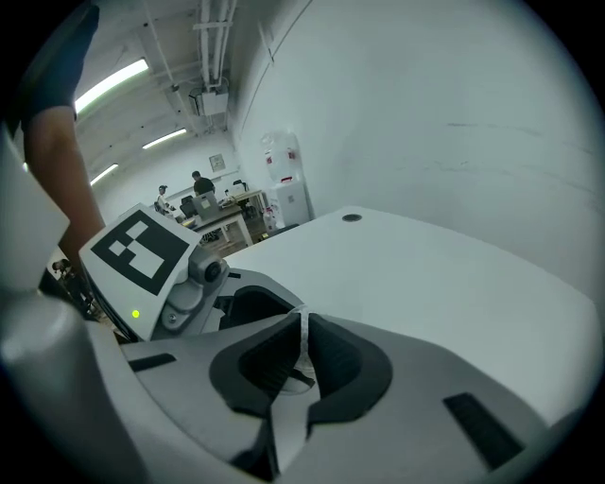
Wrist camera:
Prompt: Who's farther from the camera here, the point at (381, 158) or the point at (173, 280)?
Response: I think the point at (381, 158).

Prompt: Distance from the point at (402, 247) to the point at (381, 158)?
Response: approx 51.2 cm

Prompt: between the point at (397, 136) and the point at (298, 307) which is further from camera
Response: It would be the point at (397, 136).

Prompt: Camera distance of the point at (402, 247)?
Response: The camera is 29.9 cm from the point at (402, 247).

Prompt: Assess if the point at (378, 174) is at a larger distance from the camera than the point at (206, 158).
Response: no

